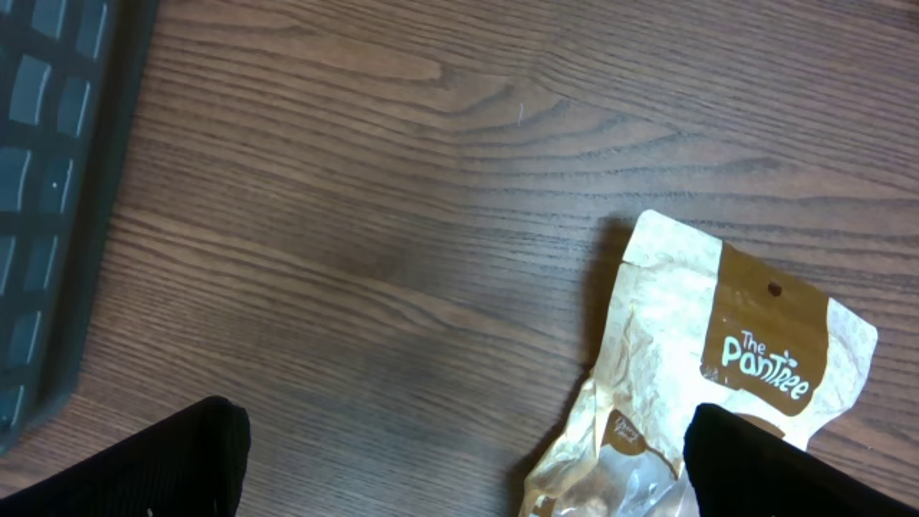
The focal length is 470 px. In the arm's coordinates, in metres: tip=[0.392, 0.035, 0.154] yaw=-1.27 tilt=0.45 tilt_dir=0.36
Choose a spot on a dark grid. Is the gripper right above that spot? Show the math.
Dark grid: at (30, 224)
Spot straight below the gripper: (468, 320)
Gap right in the image ≈ -0.187 m
Gap up in the image ≈ 0.048 m
Image right, in the arm's axes = (cos(yaw), sin(yaw)) = (cos(-1.27), sin(-1.27)) = (0.296, -0.955)
Image up, in the arm's axes = (-sin(yaw), cos(yaw)) = (0.955, 0.296)
Move = gap right * image right + gap up * image up = -0.187 * (0.296, -0.955) + 0.048 * (0.955, 0.296) = (-0.010, 0.193) m
Target = tip + move = (0.392, 0.035) + (-0.010, 0.193) = (0.382, 0.228) m
Length of the move = sqrt((-0.010)^2 + 0.193^2) = 0.193 m
Lined up (within 0.02 m)? 0.193 >= 0.02, so no
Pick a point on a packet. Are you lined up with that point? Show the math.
Packet: at (725, 336)
Spot straight below the gripper: (468, 320)
Gap right in the image ≈ 0.114 m
Gap up in the image ≈ 0.000 m
Image right, in the arm's axes = (cos(yaw), sin(yaw)) = (cos(-1.27), sin(-1.27)) = (0.296, -0.955)
Image up, in the arm's axes = (-sin(yaw), cos(yaw)) = (0.955, 0.296)
Move = gap right * image right + gap up * image up = 0.114 * (0.296, -0.955) + 0.000 * (0.955, 0.296) = (0.034, -0.109) m
Target = tip + move = (0.392, 0.035) + (0.034, -0.109) = (0.426, -0.074) m
Length of the move = sqrt(0.034^2 + (-0.109)^2) = 0.114 m
Lined up (within 0.02 m)? 0.114 >= 0.02, so no
